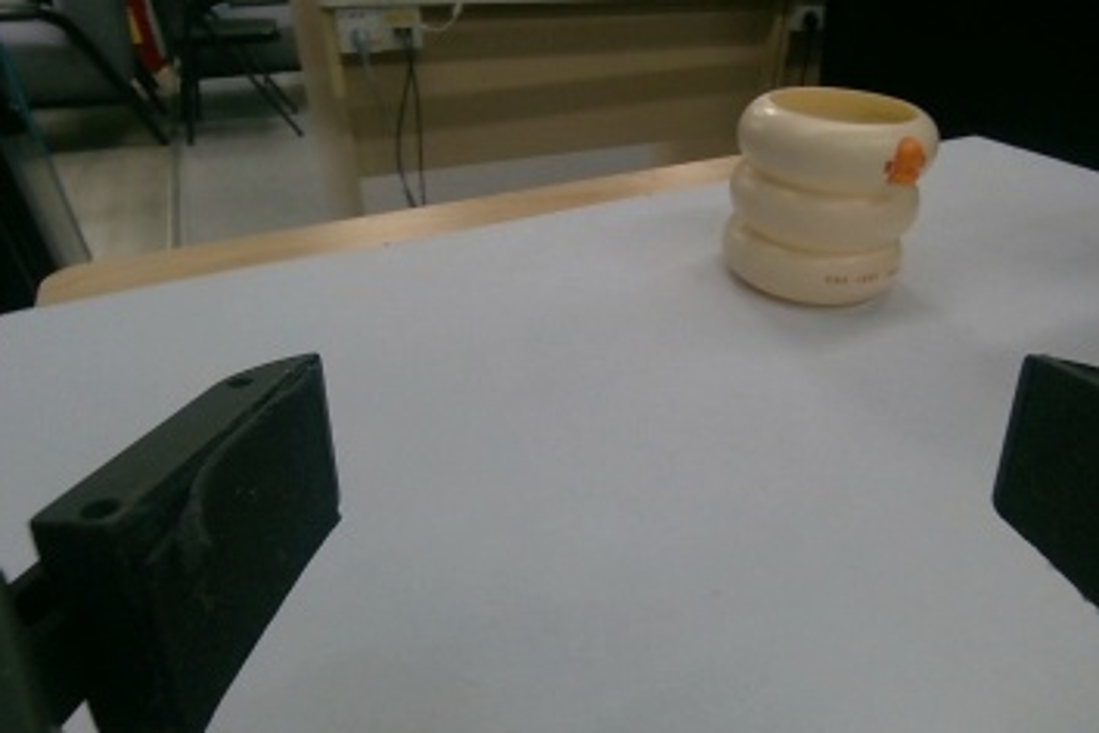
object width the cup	10.0 centimetres
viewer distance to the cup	32.6 centimetres
